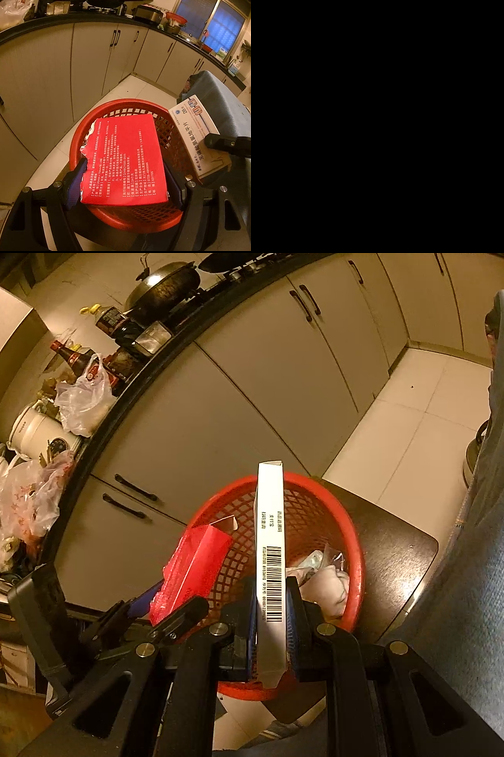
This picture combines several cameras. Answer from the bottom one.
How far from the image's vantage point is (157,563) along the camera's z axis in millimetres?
663

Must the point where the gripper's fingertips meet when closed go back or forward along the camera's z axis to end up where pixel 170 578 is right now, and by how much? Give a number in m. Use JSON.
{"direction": "forward", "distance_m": 0.090}

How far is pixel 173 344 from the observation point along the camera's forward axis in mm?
427

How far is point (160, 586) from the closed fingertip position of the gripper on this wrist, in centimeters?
14.6

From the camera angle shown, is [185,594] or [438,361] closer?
[185,594]

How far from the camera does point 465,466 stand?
0.580 m

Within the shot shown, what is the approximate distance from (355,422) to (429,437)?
1.129 ft

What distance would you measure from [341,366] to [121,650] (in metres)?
0.991

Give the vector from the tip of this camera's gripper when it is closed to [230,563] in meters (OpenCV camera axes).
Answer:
(-0.037, 0.028, 0.166)

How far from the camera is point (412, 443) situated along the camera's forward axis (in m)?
0.796

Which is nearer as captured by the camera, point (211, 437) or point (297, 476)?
point (297, 476)

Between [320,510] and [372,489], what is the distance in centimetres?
74.4

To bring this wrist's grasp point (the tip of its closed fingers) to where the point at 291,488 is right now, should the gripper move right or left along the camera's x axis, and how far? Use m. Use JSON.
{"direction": "right", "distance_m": 0.026}

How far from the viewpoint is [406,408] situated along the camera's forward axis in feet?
2.845

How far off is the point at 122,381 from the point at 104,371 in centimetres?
12.3

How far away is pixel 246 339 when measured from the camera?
0.522 metres

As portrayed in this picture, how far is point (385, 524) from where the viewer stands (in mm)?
307

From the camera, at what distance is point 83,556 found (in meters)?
0.505

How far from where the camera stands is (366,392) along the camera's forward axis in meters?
0.914

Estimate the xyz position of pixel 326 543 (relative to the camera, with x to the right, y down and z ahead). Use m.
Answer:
(0.095, 0.048, 0.292)

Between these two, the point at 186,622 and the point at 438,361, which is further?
the point at 438,361

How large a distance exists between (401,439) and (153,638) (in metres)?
1.048

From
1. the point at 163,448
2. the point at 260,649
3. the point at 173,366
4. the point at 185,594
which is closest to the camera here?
the point at 260,649

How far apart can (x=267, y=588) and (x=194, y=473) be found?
55.6 centimetres

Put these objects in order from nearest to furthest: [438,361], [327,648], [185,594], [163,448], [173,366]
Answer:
1. [327,648]
2. [185,594]
3. [173,366]
4. [163,448]
5. [438,361]

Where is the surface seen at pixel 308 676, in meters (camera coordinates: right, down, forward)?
(0.017, 0.053, 0.058)

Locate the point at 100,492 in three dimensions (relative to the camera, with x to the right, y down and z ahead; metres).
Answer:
(-0.361, -0.034, 0.483)
